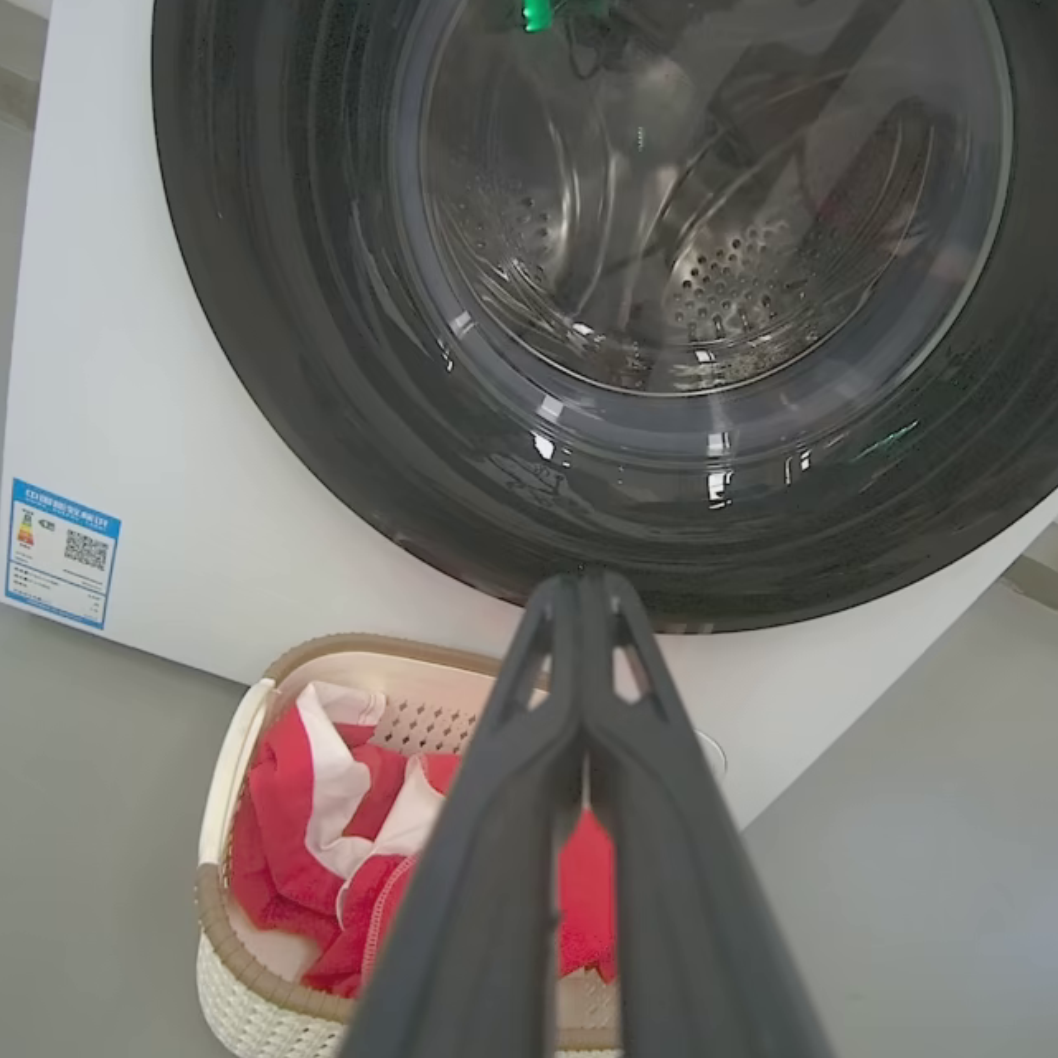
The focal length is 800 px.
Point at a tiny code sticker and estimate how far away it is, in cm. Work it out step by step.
Location: (60, 533)
Edge pixels: (8, 545), (112, 563)
Span in pixels = √((112 - 8)² + (563 - 545)²) = 106 px
Physical span ≈ 6.7 cm
Depth = focal length × physical span / span in pixels = 800 × 6.7 / 106 = 50.6 cm
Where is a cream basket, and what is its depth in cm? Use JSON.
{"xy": [273, 1020], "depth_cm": 32.0}
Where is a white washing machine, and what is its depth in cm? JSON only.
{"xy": [647, 225], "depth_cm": 40.7}
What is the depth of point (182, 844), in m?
0.460
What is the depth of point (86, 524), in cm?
47.3
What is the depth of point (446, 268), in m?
0.405
